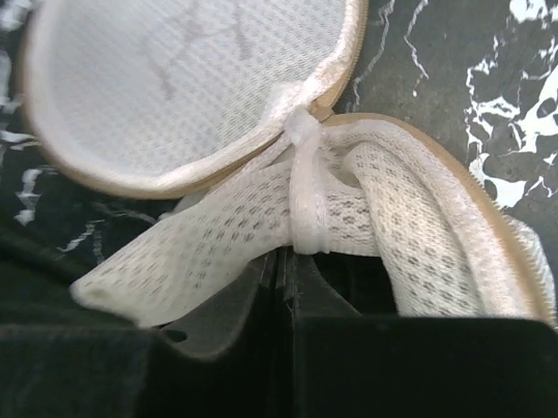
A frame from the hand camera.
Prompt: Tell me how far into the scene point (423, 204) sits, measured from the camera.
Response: 11.8cm

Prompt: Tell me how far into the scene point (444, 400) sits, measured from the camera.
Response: 3.0cm

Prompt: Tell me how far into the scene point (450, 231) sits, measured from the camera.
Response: 11.4cm

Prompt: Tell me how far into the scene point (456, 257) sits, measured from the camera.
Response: 11.1cm

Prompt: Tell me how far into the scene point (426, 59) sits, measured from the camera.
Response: 19.9cm

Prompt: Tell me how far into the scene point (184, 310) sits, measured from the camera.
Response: 13.9cm

